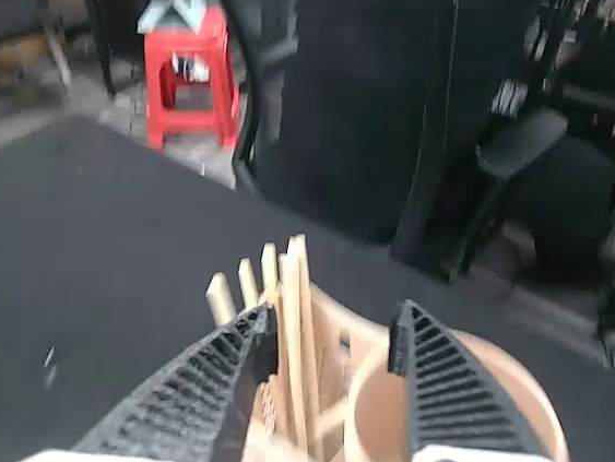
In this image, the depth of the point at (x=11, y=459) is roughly 0.33 m.
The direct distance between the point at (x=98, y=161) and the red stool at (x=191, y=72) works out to 0.91 m.
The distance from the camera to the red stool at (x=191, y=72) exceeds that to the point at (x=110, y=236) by 0.90 m.
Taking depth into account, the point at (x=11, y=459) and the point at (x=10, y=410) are 0.04 m apart.
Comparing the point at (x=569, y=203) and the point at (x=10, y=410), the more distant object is the point at (x=569, y=203).
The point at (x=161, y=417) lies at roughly 0.09 m from the camera.
